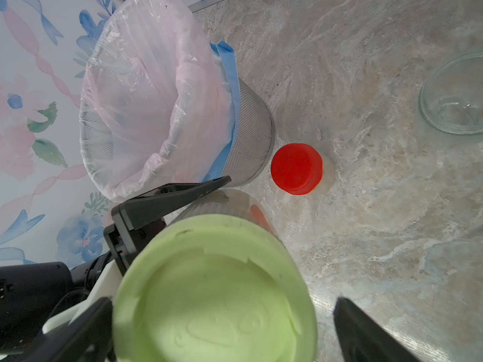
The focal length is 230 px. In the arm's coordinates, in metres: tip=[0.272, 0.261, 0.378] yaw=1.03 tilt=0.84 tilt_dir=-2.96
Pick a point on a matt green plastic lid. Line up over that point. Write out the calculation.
Matt green plastic lid: at (215, 318)
Spot straight below the gripper: (228, 309)
Offset right in the picture ≈ 0.000 m
Offset up in the picture ≈ 0.000 m
Picture right, in the arm's axes = (cos(yaw), sin(yaw)) = (cos(1.03), sin(1.03)) = (0.515, 0.857)
Picture up, in the arm's axes = (-sin(yaw), cos(yaw)) = (-0.857, 0.515)
Move = offset right × picture right + offset up × picture up = 0.000 × (0.515, 0.857) + 0.000 × (-0.857, 0.515) = (0.000, 0.000) m
New position = tip + move = (0.272, 0.261) + (0.000, 0.000) = (0.272, 0.261) m
Length of the move = √(0.000² + 0.000²) = 0.000 m
Lined up to begin with (within 0.02 m)? 0.000 < 0.02, so yes
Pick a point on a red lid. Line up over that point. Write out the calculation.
Red lid: at (296, 165)
Spot straight below the gripper: (228, 309)
Offset right in the picture ≈ -0.052 m, ignoring height (the point only appears right of the landing spot because of the viewpoint)
Offset up in the picture ≈ 0.100 m
Picture right, in the arm's axes = (cos(yaw), sin(yaw)) = (cos(1.03), sin(1.03)) = (0.515, 0.857)
Picture up, in the arm's axes = (-sin(yaw), cos(yaw)) = (-0.857, 0.515)
Move = offset right × picture right + offset up × picture up = -0.052 × (0.515, 0.857) + 0.100 × (-0.857, 0.515) = (-0.112, 0.007) m
New position = tip + move = (0.272, 0.261) + (-0.112, 0.007) = (0.160, 0.268) m
Length of the move = √((-0.112)² + 0.007²) = 0.112 m
Lined up to begin with (within 0.02 m)? 0.112 ≥ 0.02, so no
